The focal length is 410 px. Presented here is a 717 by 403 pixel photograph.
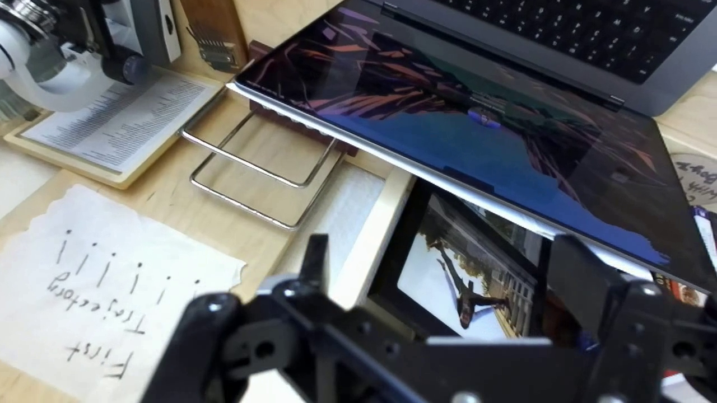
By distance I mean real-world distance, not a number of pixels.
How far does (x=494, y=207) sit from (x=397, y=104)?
4.36 inches

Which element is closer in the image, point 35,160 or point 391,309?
point 391,309

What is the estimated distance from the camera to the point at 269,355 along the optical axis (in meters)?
0.12

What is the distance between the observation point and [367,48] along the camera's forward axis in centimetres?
37.5

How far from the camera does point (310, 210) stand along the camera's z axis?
54.8 centimetres

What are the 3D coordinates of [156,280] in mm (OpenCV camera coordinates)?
(-230, 87, 460)

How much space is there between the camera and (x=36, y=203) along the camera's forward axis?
49.0 centimetres

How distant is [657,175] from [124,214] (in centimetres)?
56.0

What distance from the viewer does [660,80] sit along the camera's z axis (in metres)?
0.41

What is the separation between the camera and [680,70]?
39.2 cm

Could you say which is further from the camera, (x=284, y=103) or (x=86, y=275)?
(x=86, y=275)

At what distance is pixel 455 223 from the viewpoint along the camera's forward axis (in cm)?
42.0

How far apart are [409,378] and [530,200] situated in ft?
0.77

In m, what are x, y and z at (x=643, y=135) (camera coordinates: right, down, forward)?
(0.271, -0.065, 0.396)

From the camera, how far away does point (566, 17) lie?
39.3cm

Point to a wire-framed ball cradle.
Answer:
[252, 168]

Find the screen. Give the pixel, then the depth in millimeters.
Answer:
(476, 122), 334 millimeters

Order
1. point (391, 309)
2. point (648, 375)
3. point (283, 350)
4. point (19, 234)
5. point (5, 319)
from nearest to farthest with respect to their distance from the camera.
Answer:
point (648, 375)
point (283, 350)
point (391, 309)
point (5, 319)
point (19, 234)
